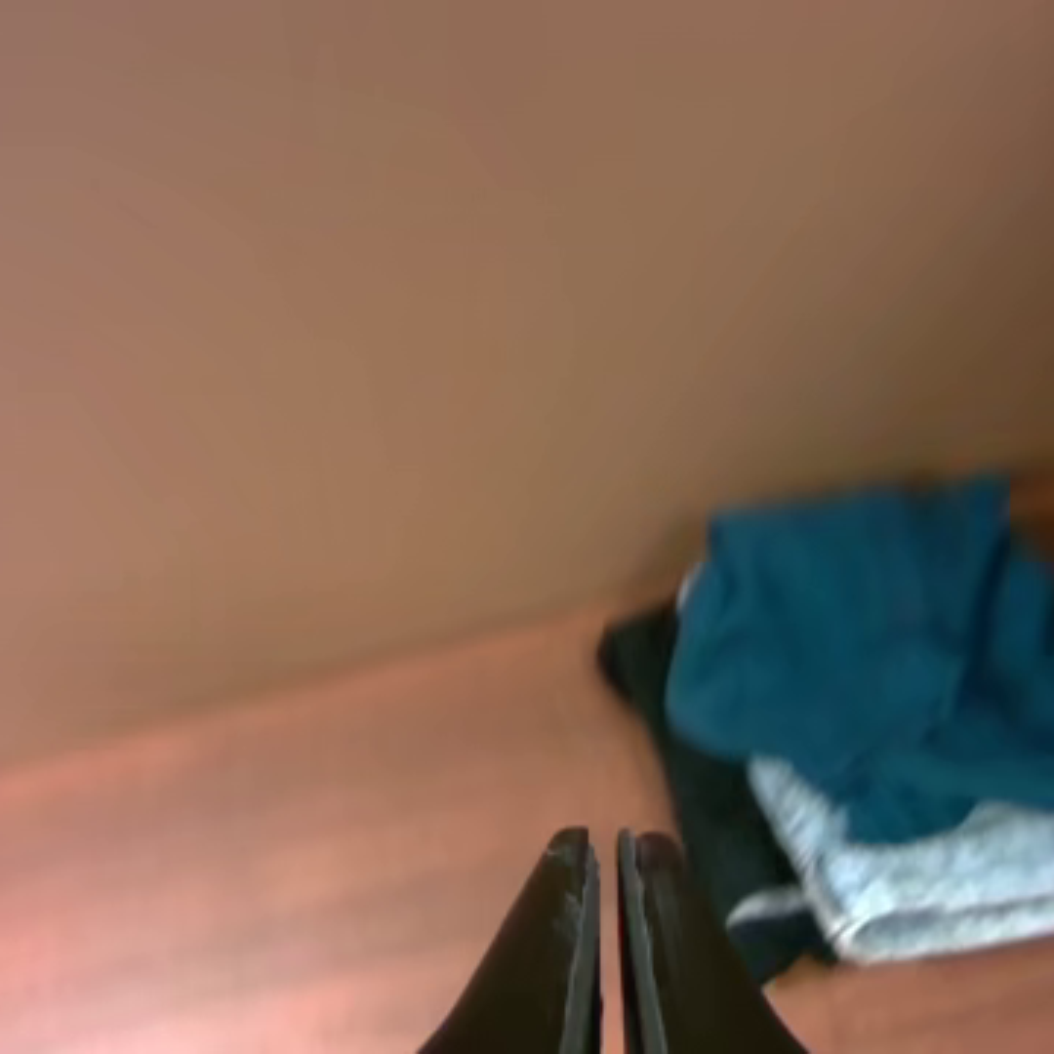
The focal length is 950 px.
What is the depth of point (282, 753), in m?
0.72
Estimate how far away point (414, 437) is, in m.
0.56
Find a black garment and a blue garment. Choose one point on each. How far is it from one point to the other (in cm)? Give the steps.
Black garment: pixel (736, 859), depth: about 55.5 cm
Blue garment: pixel (891, 657), depth: about 52.5 cm
Gap across the image: about 14.8 cm
Depth gap = 55.5 - 52.5 = 3.0 cm
Distance = sqrt(gap across the image^2 + depth gap^2) = sqrt(14.8^2 + 3.0^2) = 15.1 cm
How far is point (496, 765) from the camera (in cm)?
67.3
